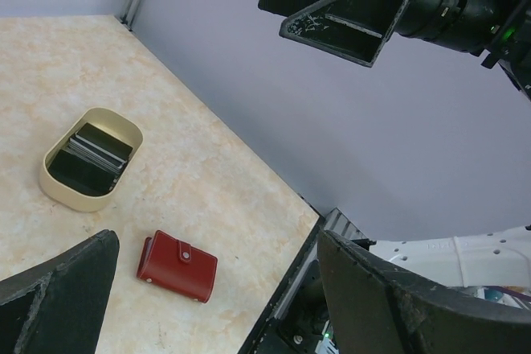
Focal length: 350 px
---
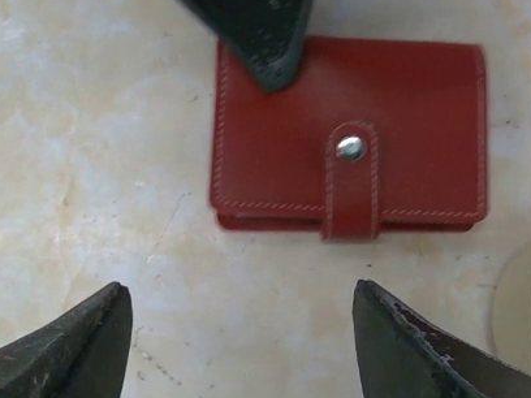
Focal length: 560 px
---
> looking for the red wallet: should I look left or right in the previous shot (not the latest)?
left
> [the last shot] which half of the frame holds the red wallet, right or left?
right
